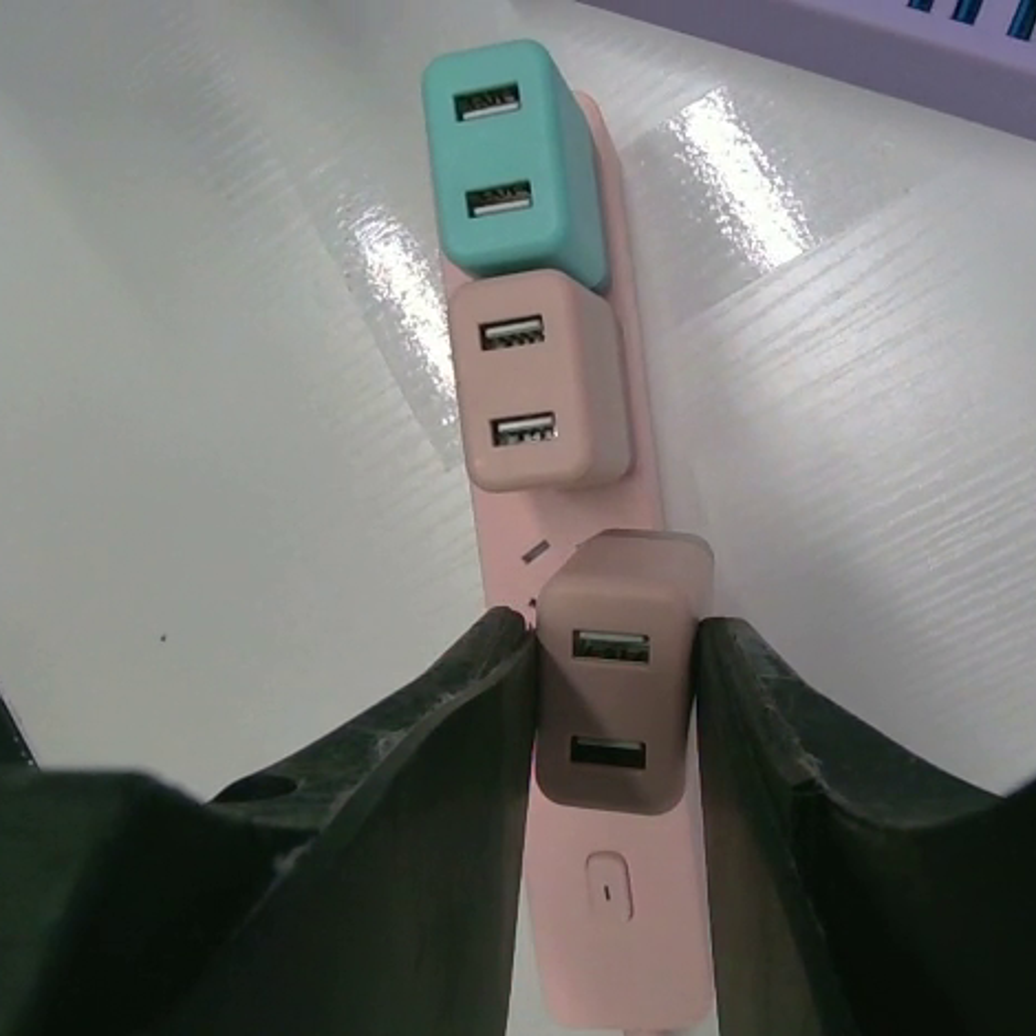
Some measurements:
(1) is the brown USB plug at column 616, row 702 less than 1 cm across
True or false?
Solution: False.
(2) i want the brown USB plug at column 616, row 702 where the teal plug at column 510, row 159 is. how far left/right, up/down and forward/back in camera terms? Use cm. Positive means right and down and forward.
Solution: [-2.0, -9.4, +2.3]
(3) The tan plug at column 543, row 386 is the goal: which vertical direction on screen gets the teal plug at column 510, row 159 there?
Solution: down
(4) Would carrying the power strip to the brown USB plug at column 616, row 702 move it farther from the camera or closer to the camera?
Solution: closer
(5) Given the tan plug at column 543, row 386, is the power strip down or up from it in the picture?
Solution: down
